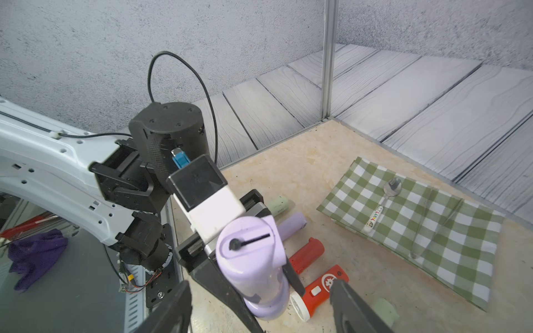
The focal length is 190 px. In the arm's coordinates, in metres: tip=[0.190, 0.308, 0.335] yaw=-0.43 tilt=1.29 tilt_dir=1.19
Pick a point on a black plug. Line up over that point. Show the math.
Black plug: pixel (235, 244)
Where the gripper would land: (264, 283)
Gap right in the picture ≈ -0.013 m
Gap up in the picture ≈ 0.015 m
Picture right, in the arm's axes = (cos(yaw), sin(yaw)) = (cos(-0.43), sin(-0.43)) = (0.909, -0.417)
Picture up, in the arm's axes = (-sin(yaw), cos(yaw)) = (0.417, 0.909)
Move = gap right * picture right + gap up * picture up = -0.013 * (0.909, -0.417) + 0.015 * (0.417, 0.909) = (-0.006, 0.019) m
New position = tip + move = (0.190, 0.308) + (-0.006, 0.019) = (0.184, 0.327) m
Distance to move = sqrt((-0.006)^2 + 0.019^2) = 0.01992 m
Lined up before moving (within 0.02 m)? 0.01992 < 0.02, so yes
